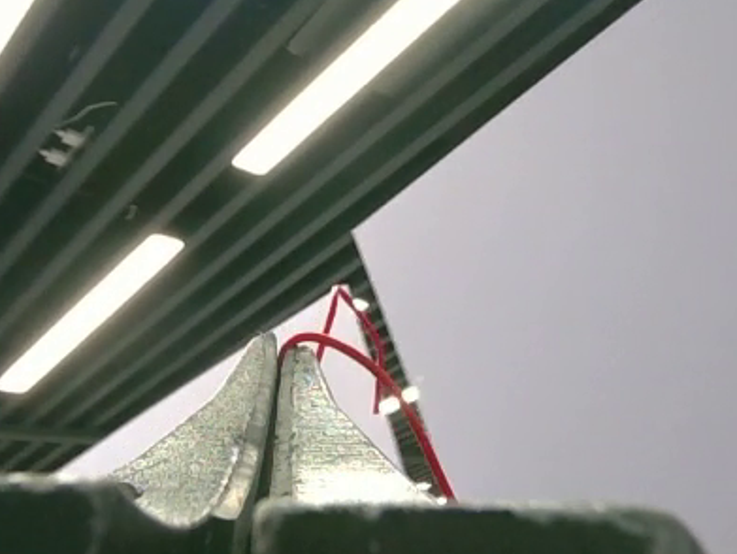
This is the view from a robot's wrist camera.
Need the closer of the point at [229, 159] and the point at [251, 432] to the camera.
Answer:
point at [251, 432]
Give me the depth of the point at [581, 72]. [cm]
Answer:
61.7
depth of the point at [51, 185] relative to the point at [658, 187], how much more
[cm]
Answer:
125.8
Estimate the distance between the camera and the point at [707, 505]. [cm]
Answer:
52.0
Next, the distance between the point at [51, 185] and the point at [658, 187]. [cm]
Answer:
163.0
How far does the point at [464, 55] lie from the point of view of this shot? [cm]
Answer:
172.7
